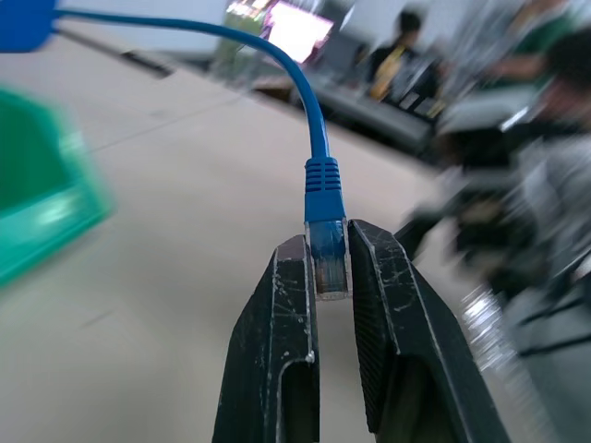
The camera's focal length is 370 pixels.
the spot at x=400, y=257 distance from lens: 7.5 cm
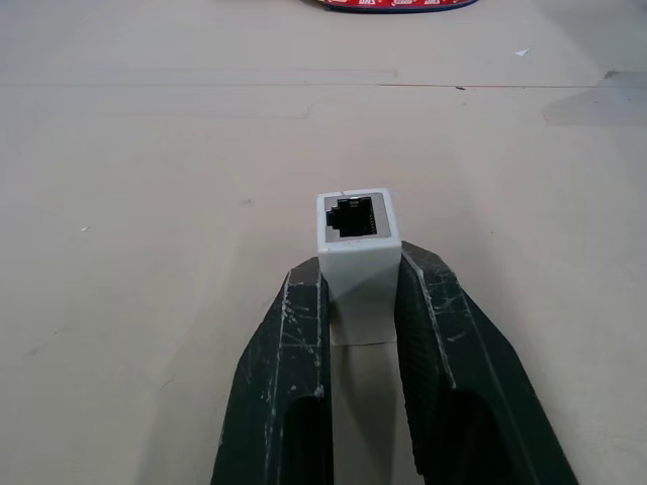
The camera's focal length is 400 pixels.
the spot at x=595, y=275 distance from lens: 11.5 cm
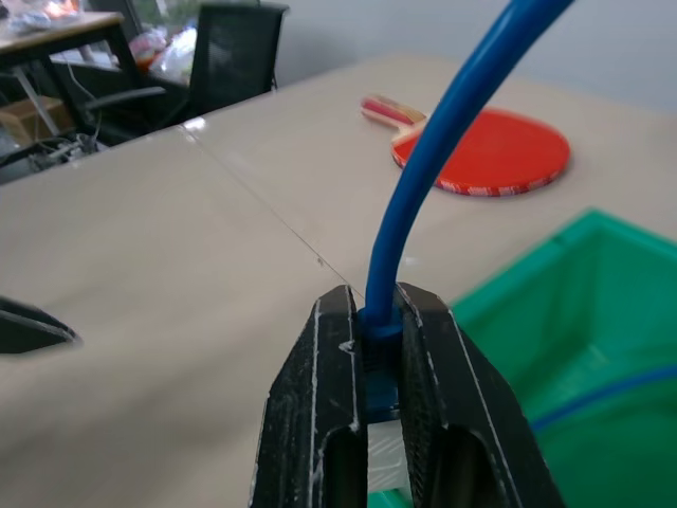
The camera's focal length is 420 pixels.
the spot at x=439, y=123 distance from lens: 6.5 cm
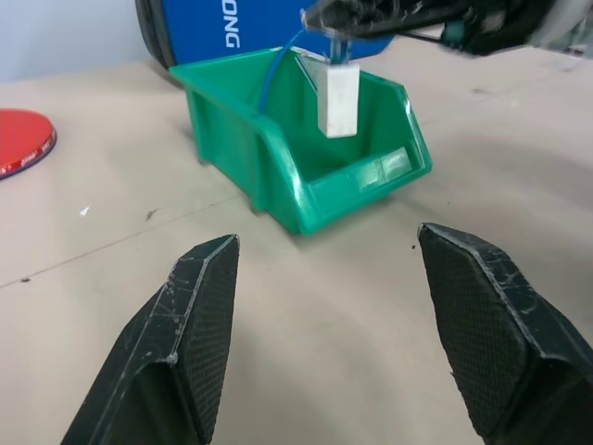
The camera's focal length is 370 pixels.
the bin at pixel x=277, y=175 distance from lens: 23.2 cm
